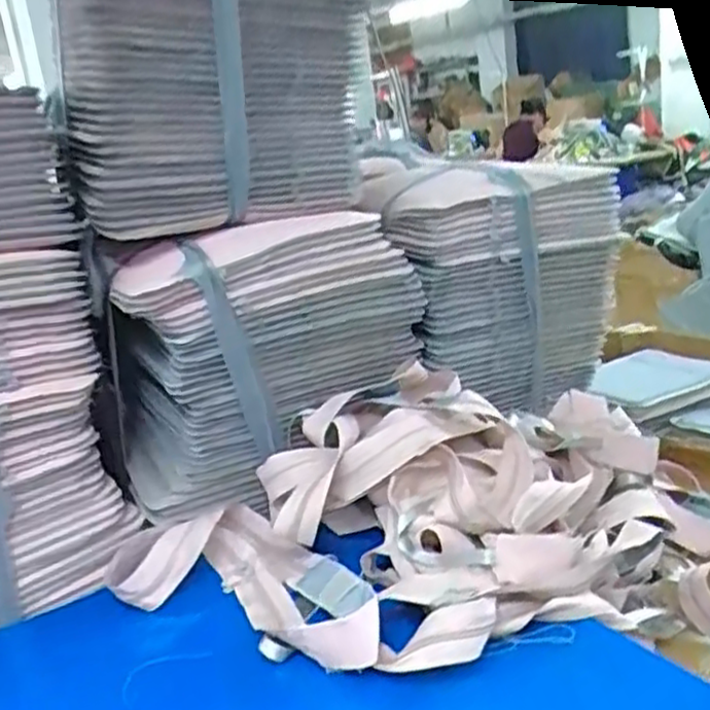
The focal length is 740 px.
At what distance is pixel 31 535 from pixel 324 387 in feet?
1.056

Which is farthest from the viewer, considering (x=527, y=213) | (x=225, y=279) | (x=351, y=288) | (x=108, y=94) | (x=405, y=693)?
(x=527, y=213)

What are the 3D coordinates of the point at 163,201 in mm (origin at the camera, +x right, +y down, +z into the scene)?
(-186, -149, 715)

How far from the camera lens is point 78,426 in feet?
2.319

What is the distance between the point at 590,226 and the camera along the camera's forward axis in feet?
3.103

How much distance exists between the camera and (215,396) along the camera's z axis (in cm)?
73.4

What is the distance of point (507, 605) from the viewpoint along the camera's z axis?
0.599 meters

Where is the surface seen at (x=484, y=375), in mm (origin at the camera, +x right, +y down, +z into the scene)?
(159, 25, 910)

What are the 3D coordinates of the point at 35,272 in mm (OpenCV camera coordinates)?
(-294, -76, 680)

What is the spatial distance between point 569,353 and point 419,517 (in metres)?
0.432

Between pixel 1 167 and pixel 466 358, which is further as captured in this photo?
pixel 466 358

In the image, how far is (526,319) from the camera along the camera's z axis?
0.923 meters

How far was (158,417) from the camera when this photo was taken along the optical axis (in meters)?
0.783

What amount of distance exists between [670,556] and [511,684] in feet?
1.161

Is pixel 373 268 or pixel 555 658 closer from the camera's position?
pixel 555 658

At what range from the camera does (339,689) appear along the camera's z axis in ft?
1.861

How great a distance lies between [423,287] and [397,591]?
358 mm

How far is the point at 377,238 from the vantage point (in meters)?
0.808

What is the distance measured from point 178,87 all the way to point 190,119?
5.5 cm

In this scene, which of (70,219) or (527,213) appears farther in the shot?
(527,213)

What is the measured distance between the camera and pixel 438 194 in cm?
93.2

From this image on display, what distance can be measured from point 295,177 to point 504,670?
0.518 meters

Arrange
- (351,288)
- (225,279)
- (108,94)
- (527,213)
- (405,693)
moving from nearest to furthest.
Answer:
(405,693), (108,94), (225,279), (351,288), (527,213)
